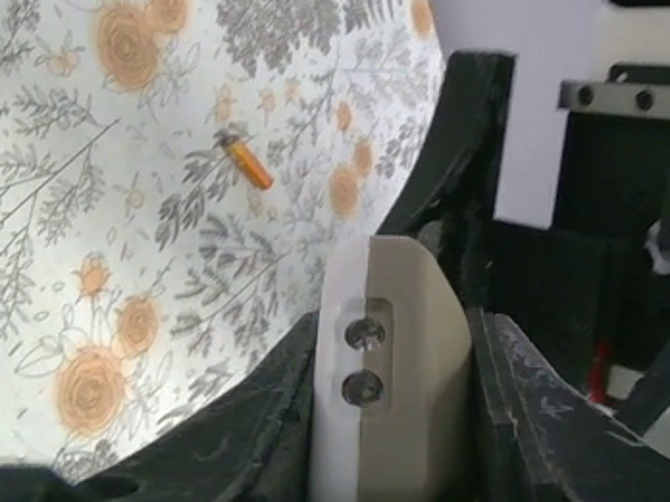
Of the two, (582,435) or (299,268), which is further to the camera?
(299,268)

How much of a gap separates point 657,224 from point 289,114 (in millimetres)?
360

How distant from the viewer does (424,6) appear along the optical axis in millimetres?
739

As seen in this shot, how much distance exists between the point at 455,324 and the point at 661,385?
0.058 metres

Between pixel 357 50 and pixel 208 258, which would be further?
pixel 357 50

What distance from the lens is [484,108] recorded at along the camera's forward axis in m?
0.236

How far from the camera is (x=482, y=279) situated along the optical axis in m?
0.248

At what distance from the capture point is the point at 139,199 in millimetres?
436

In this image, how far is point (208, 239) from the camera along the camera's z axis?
0.483 m

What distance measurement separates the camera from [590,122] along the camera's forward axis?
0.241 m

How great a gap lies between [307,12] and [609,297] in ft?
1.320

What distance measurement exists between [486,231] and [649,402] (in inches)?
4.06

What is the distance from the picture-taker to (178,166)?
46.1 cm

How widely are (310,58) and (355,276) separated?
0.481m

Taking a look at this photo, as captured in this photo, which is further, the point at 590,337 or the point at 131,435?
the point at 131,435

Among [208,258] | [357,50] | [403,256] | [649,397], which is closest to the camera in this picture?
[403,256]

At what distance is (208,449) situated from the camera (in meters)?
0.087

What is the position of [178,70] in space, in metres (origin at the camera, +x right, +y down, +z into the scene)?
(-0.085, -0.099, 0.462)

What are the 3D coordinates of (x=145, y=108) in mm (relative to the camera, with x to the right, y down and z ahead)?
(-97, -74, 441)

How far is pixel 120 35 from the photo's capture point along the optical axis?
427 millimetres

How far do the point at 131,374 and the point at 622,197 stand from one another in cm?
28.3

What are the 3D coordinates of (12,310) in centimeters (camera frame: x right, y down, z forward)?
(-13.7, 2.5, 37.3)

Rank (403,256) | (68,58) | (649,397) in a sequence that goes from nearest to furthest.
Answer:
(403,256) < (649,397) < (68,58)
